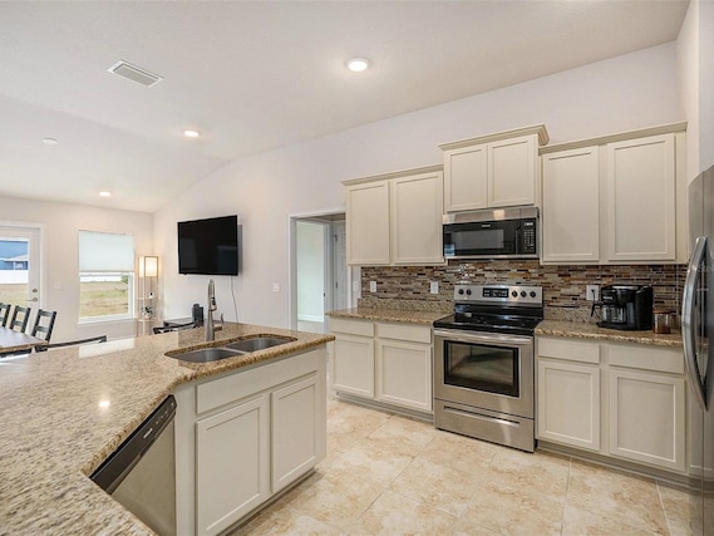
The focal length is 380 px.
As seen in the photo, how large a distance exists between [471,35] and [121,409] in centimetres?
293

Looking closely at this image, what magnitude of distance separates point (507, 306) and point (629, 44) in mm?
2104

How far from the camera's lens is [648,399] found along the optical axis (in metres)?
2.39

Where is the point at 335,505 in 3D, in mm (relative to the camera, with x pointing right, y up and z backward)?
(-124, -1339, -2148)

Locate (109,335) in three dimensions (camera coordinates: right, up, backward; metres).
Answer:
(-4.14, -1.13, -6.19)

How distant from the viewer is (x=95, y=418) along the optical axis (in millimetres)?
1080

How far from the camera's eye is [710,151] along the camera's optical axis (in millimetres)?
2219

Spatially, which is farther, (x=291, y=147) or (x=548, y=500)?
(x=291, y=147)

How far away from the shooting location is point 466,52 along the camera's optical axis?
9.26 ft

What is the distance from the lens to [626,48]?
2857 millimetres

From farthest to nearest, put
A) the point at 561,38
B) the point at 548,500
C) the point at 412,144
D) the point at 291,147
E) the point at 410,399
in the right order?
the point at 291,147 > the point at 412,144 > the point at 410,399 > the point at 561,38 > the point at 548,500

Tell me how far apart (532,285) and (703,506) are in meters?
1.82

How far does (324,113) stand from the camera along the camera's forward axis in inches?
152

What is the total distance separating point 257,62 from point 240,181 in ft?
8.43

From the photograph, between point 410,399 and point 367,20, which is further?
point 410,399

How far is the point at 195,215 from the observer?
233 inches

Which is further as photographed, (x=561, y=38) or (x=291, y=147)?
(x=291, y=147)

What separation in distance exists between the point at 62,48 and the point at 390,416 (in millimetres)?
3888

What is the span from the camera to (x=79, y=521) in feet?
2.08

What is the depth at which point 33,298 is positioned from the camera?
5.35 m

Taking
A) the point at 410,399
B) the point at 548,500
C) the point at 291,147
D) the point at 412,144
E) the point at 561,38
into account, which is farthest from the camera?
the point at 291,147

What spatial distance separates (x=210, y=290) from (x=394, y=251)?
1834 millimetres

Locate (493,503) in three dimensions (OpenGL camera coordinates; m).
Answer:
(0.77, -1.33, -2.19)
